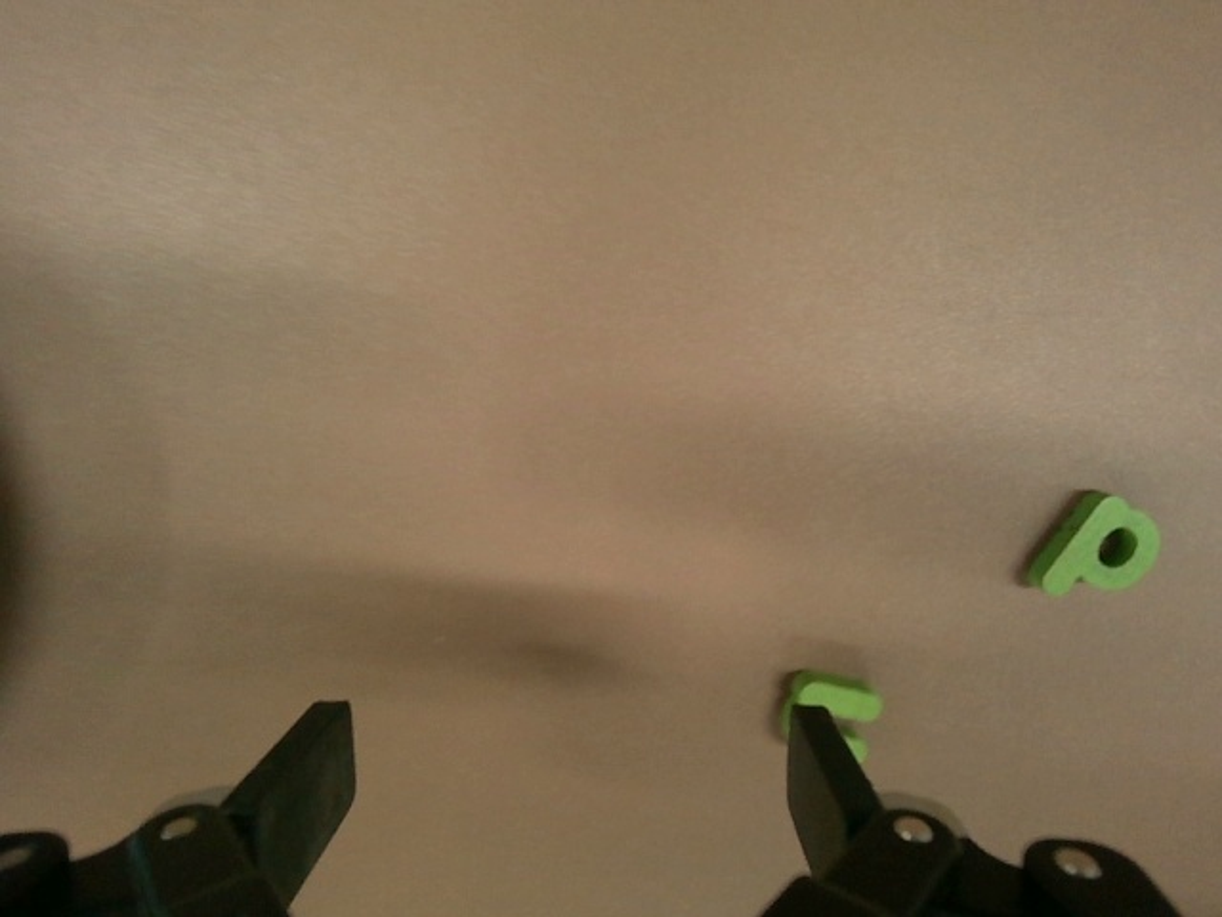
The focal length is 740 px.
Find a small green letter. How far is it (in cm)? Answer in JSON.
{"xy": [1104, 545], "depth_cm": 20.8}
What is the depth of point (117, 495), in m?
0.19
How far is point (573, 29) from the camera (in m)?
0.18
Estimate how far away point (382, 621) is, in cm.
20.3
